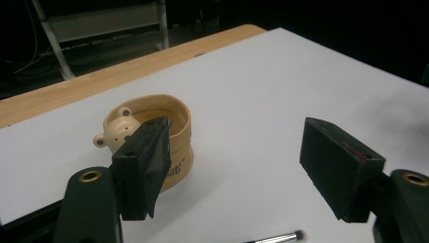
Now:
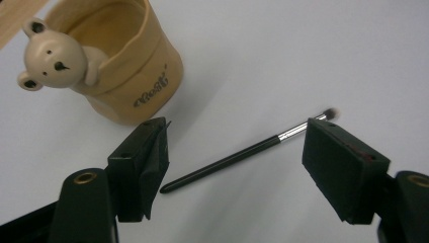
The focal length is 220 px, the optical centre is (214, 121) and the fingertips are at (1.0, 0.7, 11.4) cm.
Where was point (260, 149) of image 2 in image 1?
out of view
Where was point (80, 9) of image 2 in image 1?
[142, 107]
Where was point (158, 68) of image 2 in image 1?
[178, 159]
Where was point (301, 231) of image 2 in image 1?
out of view
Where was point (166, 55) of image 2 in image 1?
[186, 152]
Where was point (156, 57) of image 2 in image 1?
[181, 151]
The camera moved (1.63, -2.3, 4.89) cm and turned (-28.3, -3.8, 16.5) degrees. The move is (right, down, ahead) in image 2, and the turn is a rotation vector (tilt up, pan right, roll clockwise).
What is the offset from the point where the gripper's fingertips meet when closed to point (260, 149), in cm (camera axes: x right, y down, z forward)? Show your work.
Same point in image 1: out of view, so can't triangulate
Depth by eye ≈ 17.2 cm
Right of the camera = (x - centre x) · depth / focal length = (260 - 214) · 17.2 / 220 = 3.6 cm
Down from the camera = (y - centre y) · depth / focal length = (149 - 121) · 17.2 / 220 = 2.2 cm
Offset = (right, down, depth) - fingertips = (3.6, 2.2, 17.2) - (1.0, 0.7, 11.4) = (2.6, 1.5, 5.8) cm
Between the fingers? no
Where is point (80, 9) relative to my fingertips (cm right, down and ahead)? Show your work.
Same point in image 1: (142, 107)
Lens distortion: small
Corrected for the turn = (142, 107) rotated by (28.3, 3.8, -16.5) degrees = (131, 11)
Parallax in x = 131 - 80 = 51 px
Pixels from centre = 131 - 214 = -83 px
Depth = (focal length · move right - pixels from centre · move ahead) / parallax = (220 · 1.63 - (-83) · 4.89) / 51 = (358.6 - (-405.87)) / 51 = 764.47 / 51 = 15.0 cm
Right of the camera ≈ -9.3 cm
Down from the camera ≈ -7.7 cm
Offset = (right, down, depth) - fingertips = (-9.3, -7.7, 15.0) - (1.0, 0.7, 11.4) = (-10.3, -8.4, 3.6) cm
Between the fingers? no
